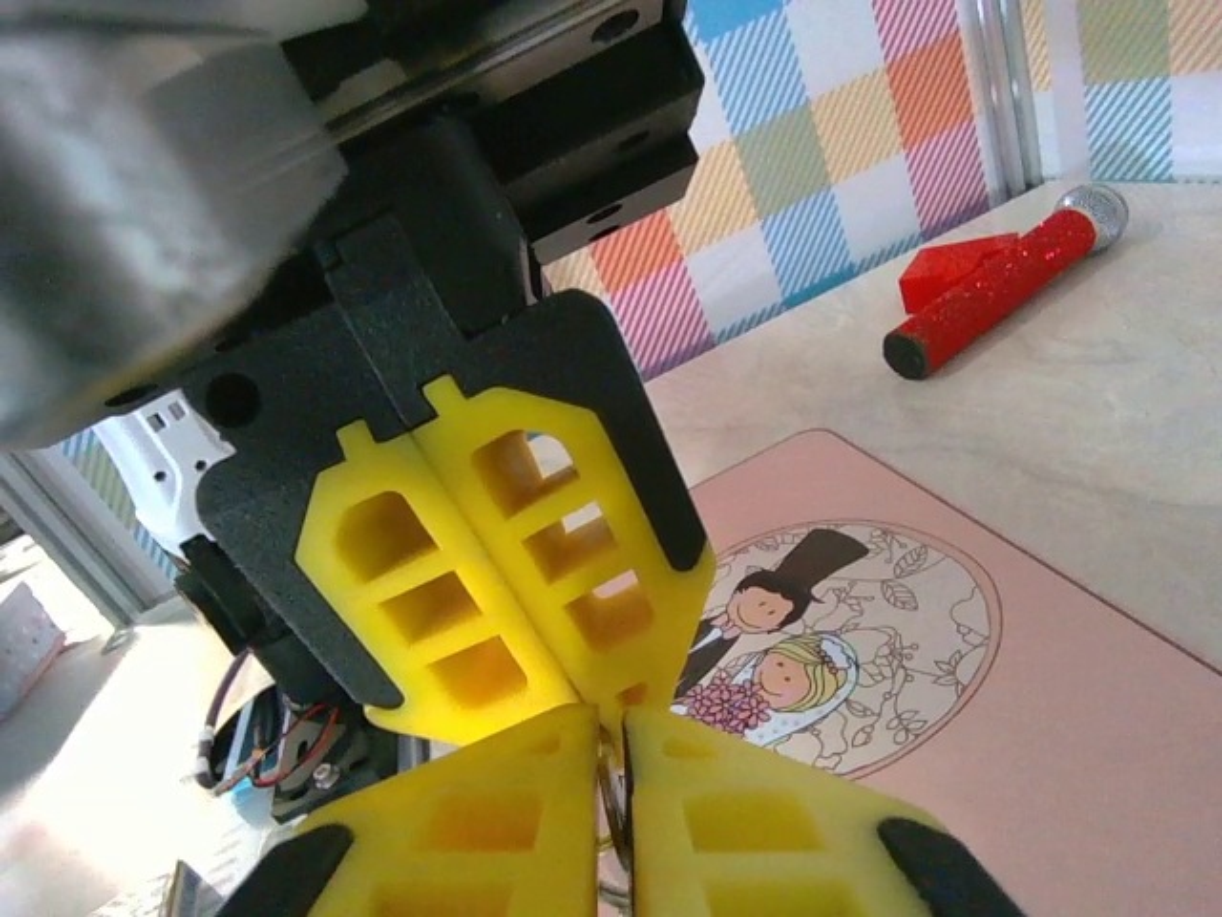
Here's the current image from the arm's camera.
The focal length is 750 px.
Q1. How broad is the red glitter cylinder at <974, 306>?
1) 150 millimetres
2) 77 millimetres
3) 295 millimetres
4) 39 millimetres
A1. 4)

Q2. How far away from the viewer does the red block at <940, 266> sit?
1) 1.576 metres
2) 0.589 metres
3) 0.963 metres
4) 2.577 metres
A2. 2)

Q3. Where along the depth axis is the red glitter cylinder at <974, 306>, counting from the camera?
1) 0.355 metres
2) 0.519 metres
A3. 2)

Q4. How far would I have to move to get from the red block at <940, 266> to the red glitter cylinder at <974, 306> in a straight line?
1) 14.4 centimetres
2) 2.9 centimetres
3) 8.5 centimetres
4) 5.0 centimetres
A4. 3)

